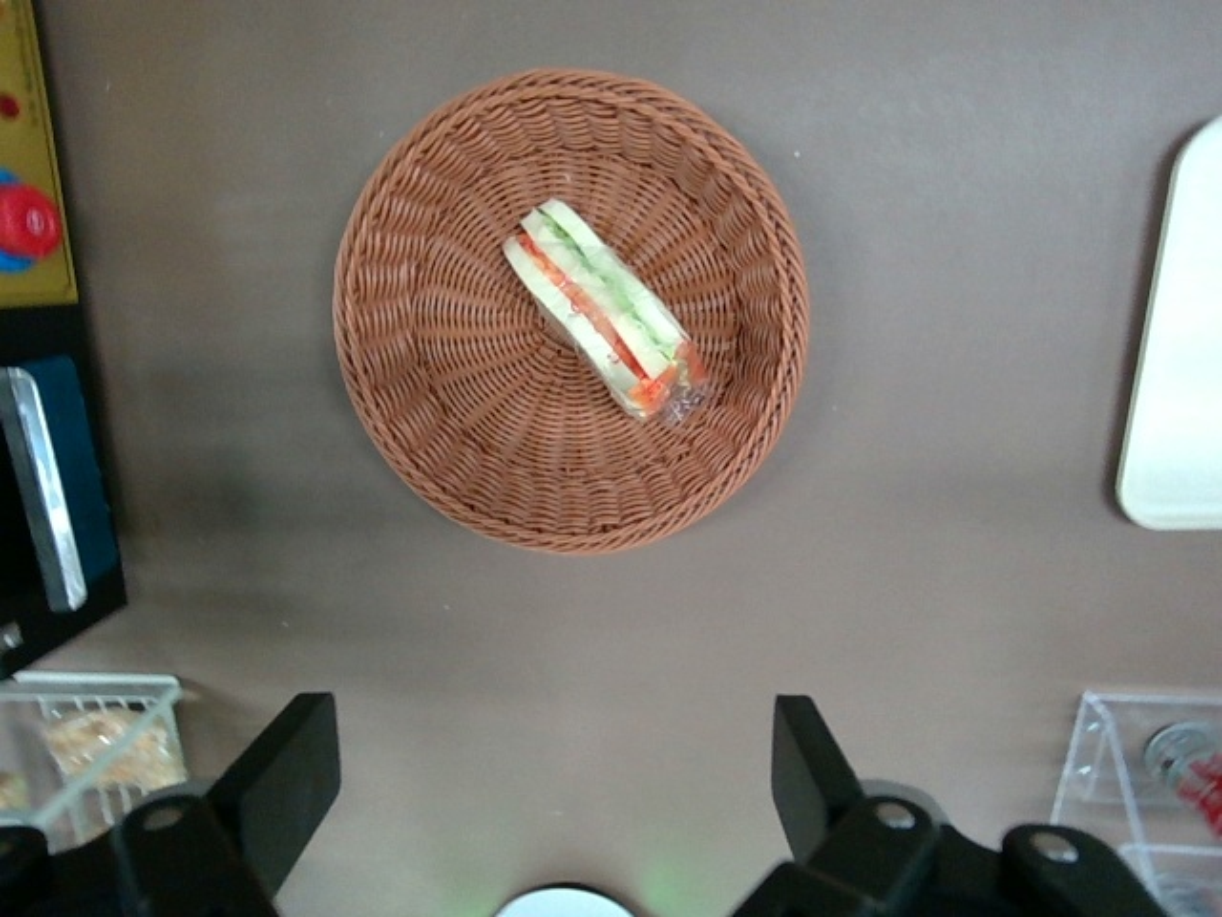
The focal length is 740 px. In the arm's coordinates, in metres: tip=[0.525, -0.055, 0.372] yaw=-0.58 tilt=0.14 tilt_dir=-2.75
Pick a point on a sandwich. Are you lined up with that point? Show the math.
Sandwich: pixel (602, 316)
Going straight down, the gripper lands at: (636, 397)
Error right in the picture ≈ -0.014 m
Error up in the picture ≈ 0.064 m
Picture right, in the arm's axes = (cos(yaw), sin(yaw)) = (cos(-0.58), sin(-0.58)) = (0.836, -0.548)
Picture up, in the arm's axes = (-sin(yaw), cos(yaw)) = (0.548, 0.836)
Move = error right · picture right + error up · picture up = -0.014 · (0.836, -0.548) + 0.064 · (0.548, 0.836) = (0.023, 0.061) m
New position = tip + move = (0.525, -0.055) + (0.023, 0.061) = (0.548, 0.006) m
Length of the move = √(0.023² + 0.061²) = 0.065 m
Lined up (within 0.02 m)? 0.065 ≥ 0.02, so no
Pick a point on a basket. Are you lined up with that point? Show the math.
Basket: pixel (419, 400)
Going straight down, the gripper lands at: (636, 397)
Error right in the picture ≈ -0.148 m
Error up in the picture ≈ 0.003 m
Picture right, in the arm's axes = (cos(yaw), sin(yaw)) = (cos(-0.58), sin(-0.58)) = (0.836, -0.548)
Picture up, in the arm's axes = (-sin(yaw), cos(yaw)) = (0.548, 0.836)
Move = error right · picture right + error up · picture up = -0.148 · (0.836, -0.548) + 0.003 · (0.548, 0.836) = (-0.122, 0.084) m
New position = tip + move = (0.525, -0.055) + (-0.122, 0.084) = (0.403, 0.029) m
Length of the move = √((-0.122)² + 0.084²) = 0.148 m
Lined up (within 0.02 m)? 0.148 ≥ 0.02, so no
